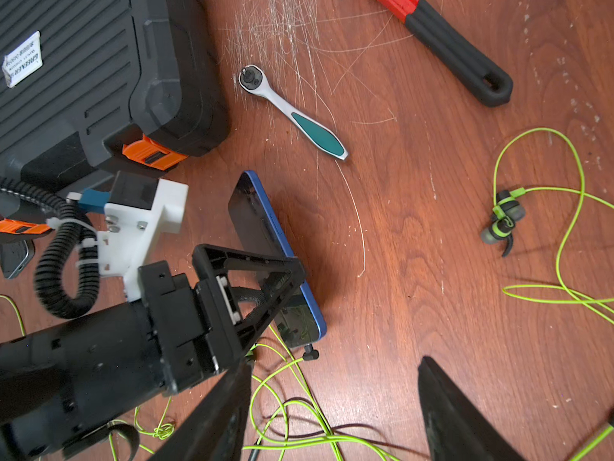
The phone at (300, 322) sits 13 centimeters from the gripper's fingertips.
